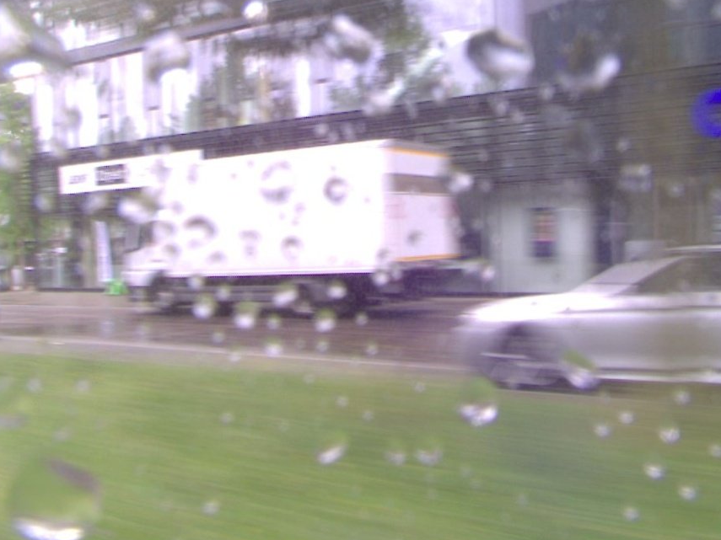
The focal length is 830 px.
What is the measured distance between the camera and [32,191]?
3499 cm

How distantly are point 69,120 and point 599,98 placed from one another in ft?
68.5

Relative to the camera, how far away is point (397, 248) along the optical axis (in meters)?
16.2

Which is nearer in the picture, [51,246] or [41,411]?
[41,411]

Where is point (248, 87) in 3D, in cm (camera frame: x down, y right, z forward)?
(-632, -399, 3006)

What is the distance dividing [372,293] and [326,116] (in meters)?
8.43

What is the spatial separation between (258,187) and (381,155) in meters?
3.35

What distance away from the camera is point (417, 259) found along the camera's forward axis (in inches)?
669

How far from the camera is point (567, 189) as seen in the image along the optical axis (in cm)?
1994

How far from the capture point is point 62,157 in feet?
101

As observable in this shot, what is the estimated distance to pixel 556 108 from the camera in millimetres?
19782

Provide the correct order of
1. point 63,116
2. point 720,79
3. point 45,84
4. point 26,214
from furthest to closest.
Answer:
point 26,214
point 63,116
point 720,79
point 45,84

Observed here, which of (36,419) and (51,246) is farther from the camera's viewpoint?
(51,246)

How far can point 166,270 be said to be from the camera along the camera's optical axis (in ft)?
65.6

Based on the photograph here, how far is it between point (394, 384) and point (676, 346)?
262cm

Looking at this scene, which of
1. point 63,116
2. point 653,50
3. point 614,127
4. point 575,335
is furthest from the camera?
point 63,116

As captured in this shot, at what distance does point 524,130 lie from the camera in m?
20.7

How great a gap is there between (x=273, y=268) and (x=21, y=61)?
8.15 meters

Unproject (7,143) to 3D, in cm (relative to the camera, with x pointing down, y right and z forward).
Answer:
(-492, -1414, 3435)

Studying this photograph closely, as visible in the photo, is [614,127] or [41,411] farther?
[614,127]

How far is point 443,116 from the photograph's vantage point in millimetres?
21431

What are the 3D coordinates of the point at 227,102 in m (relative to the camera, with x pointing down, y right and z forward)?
(-5.70, -4.67, 29.58)

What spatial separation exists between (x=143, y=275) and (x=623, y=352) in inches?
587
